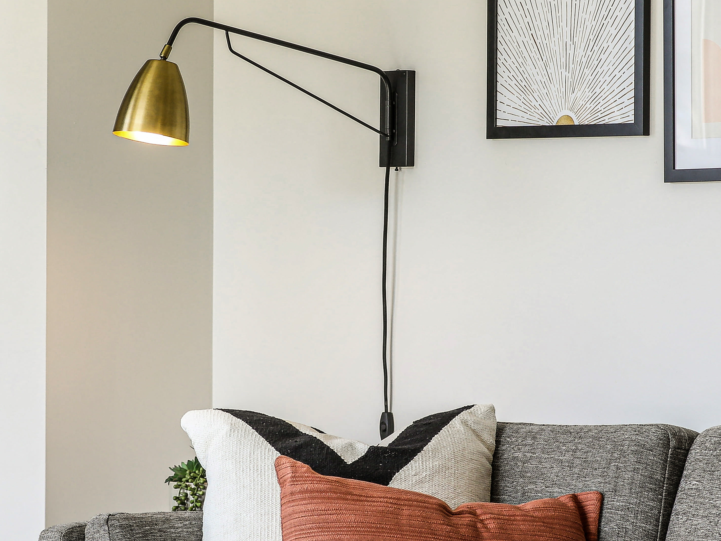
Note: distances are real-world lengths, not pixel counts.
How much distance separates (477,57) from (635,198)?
0.50m

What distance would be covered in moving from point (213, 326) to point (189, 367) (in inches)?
4.7

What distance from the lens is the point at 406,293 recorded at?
3.81 m

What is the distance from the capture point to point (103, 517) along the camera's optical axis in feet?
10.00

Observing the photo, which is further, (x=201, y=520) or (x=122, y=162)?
(x=122, y=162)

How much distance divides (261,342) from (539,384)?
0.75m

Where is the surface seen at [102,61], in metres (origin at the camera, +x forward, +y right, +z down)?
(3.91, -0.58, -0.47)

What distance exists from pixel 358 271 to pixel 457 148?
14.5 inches

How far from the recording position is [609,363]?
11.5 ft

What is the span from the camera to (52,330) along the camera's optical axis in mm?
3773

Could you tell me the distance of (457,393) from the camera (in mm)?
3722

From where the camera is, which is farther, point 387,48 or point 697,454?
point 387,48

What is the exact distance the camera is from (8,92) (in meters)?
3.87

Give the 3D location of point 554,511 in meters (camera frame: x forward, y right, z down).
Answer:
(3.02, 0.34, 0.42)

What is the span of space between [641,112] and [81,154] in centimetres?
125

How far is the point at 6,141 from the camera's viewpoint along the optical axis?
3.87 metres

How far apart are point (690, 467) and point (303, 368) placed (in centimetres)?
117

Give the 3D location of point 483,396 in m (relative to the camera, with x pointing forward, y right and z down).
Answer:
(3.68, 0.26, 0.27)

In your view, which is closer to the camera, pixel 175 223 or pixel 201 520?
pixel 201 520

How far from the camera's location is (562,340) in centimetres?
357

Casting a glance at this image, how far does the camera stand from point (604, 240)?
352 cm
